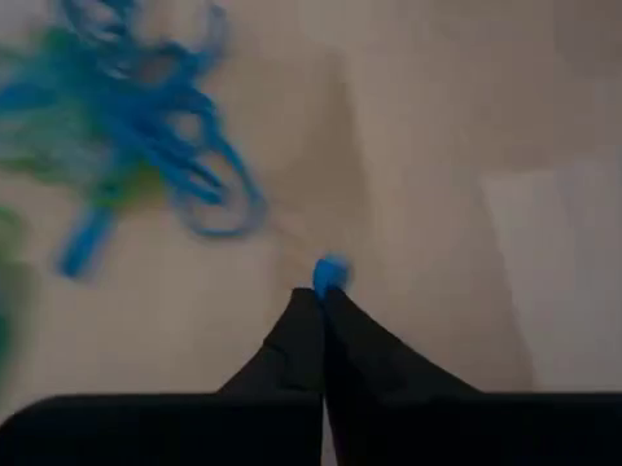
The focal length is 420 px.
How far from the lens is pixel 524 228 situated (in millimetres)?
155

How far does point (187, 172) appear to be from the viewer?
0.183 metres

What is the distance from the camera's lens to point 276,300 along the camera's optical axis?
6.30 inches

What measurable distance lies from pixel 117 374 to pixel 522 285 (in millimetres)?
155

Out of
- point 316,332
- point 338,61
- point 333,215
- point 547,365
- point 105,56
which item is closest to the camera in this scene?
point 316,332

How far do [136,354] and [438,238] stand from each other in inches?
4.93

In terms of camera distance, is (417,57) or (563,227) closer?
(563,227)

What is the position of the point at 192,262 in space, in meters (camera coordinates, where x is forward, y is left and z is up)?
(0.171, 0.049, -0.012)

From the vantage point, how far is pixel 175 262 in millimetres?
172

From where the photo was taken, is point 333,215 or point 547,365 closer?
point 547,365

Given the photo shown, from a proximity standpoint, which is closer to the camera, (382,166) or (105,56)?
(382,166)

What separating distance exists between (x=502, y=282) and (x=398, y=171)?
0.056 m

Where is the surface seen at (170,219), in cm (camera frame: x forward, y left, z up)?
(17.8, 6.1, 0.6)

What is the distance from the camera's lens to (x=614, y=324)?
141 millimetres

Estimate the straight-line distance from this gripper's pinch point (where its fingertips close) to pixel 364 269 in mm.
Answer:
52

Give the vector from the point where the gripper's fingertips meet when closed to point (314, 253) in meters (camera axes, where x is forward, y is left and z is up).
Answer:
(0.054, 0.003, 0.012)

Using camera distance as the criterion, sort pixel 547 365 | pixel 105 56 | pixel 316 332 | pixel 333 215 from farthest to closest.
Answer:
pixel 105 56
pixel 333 215
pixel 547 365
pixel 316 332

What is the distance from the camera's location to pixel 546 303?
0.479 feet

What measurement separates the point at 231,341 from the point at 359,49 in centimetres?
13.8

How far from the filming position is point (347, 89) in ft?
0.605

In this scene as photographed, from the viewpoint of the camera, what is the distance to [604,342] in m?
0.140

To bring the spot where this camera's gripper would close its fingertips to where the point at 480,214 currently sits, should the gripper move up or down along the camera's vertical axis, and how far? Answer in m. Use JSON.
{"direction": "up", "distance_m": 0.027}

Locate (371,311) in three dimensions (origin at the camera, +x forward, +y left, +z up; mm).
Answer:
(154, -22, -28)

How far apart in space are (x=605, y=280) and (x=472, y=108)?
0.261 feet

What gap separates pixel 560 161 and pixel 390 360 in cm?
13.0

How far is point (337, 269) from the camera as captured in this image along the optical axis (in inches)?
6.25

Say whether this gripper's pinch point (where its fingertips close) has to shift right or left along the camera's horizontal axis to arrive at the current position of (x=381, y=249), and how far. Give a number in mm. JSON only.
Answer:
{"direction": "right", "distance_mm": 23}
